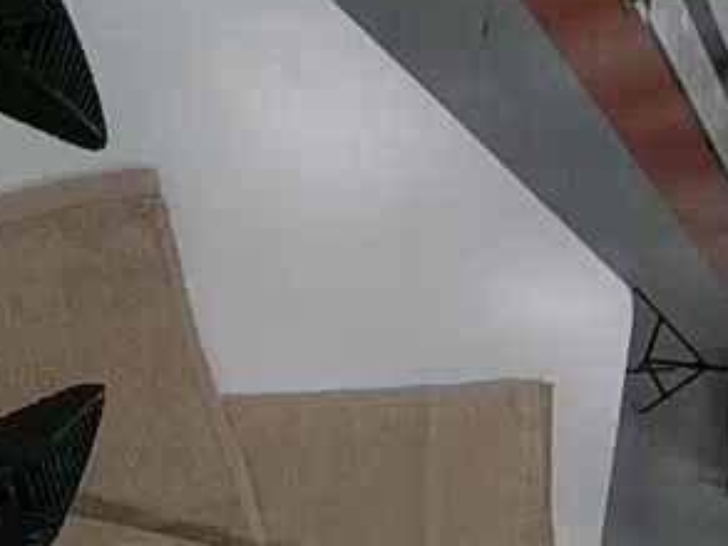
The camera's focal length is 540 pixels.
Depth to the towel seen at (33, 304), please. Its depth is about 25.5 centimeters.
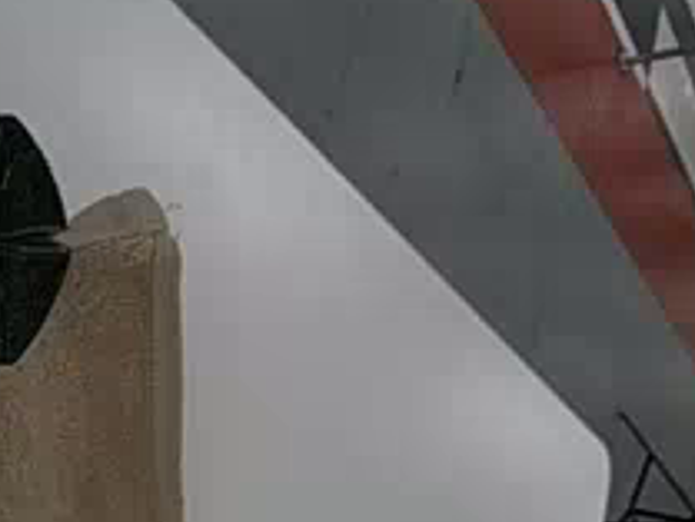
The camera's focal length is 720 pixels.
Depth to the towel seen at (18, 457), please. Its depth is about 30.7 centimeters.
